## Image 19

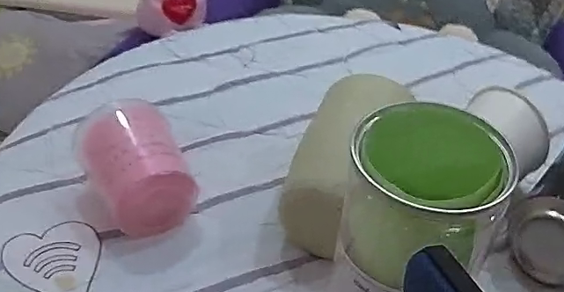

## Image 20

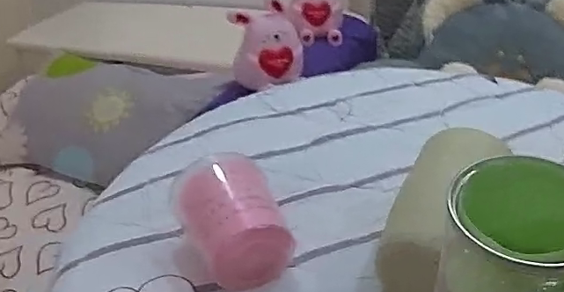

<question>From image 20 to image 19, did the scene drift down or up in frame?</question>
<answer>up</answer>
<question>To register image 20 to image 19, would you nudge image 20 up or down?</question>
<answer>up</answer>
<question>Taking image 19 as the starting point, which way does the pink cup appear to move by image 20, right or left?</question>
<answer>right</answer>
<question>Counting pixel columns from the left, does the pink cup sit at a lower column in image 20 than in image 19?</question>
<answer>no</answer>
